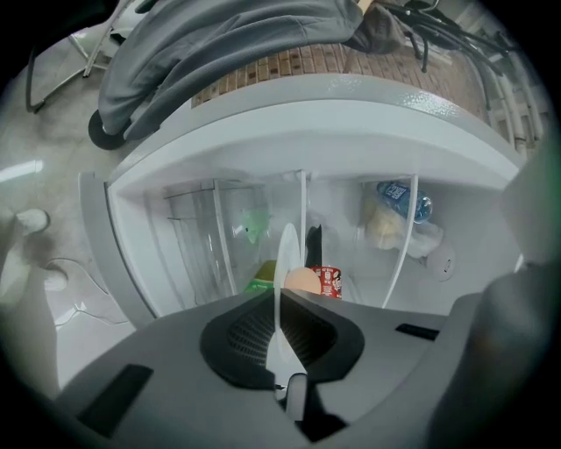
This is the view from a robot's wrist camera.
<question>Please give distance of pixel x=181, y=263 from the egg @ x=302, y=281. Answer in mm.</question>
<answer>approx 335 mm</answer>
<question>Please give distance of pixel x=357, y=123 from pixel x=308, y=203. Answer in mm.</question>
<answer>approx 437 mm</answer>
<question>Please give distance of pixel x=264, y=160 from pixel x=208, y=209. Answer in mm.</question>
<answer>approx 179 mm</answer>
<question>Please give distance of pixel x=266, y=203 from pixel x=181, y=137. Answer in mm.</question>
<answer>approx 431 mm</answer>
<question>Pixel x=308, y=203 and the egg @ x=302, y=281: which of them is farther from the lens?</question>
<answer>It's pixel x=308, y=203.</answer>
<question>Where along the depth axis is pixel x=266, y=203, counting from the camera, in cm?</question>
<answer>Pixel x=266, y=203 sits about 50.8 cm away.</answer>
